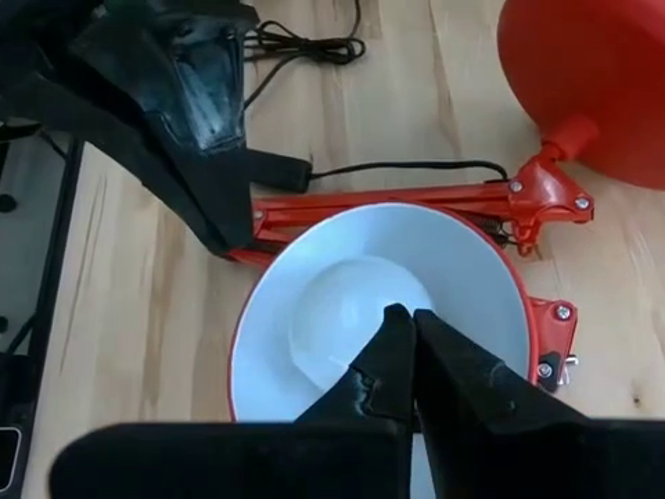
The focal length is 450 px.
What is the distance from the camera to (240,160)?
0.16m

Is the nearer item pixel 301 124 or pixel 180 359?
pixel 180 359

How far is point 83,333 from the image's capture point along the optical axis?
383 millimetres

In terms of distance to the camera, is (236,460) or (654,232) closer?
(236,460)

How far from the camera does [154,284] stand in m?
0.38

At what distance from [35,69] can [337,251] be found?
0.360 ft

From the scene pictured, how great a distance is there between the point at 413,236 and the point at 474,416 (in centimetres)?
11.3

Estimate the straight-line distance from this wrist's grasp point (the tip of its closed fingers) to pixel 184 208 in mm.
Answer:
89

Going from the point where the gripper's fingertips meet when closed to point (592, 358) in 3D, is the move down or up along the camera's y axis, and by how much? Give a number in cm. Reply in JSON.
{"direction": "down", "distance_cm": 4.5}

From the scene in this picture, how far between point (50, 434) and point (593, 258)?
16.26 inches

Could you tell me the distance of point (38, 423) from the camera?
36.6cm

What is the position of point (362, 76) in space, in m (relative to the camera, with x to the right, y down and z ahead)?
(0.026, -0.146, 0.380)

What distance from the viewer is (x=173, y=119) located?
14.2 cm

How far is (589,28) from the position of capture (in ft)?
0.63

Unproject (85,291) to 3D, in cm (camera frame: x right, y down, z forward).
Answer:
(-21.0, 3.6, 39.8)

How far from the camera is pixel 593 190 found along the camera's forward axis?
0.925 ft

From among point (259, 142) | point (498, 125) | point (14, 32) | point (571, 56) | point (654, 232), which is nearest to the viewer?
point (14, 32)

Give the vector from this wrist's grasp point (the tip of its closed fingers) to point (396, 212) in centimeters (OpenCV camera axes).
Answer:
(0.5, -3.3, 6.4)

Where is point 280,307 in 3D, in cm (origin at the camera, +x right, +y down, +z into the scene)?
(-2.0, 2.2, 17.7)

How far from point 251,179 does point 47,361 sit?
224 millimetres

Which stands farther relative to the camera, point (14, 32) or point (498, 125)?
point (498, 125)

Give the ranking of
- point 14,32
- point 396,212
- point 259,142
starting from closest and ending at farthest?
point 14,32 → point 396,212 → point 259,142

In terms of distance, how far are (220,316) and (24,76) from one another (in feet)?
0.77

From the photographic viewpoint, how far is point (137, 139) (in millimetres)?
143

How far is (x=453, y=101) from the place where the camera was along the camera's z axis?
1.118 ft

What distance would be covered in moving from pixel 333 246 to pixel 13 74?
112 millimetres

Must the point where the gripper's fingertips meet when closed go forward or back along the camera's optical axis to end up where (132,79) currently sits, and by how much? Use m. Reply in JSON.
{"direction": "forward", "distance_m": 0.024}
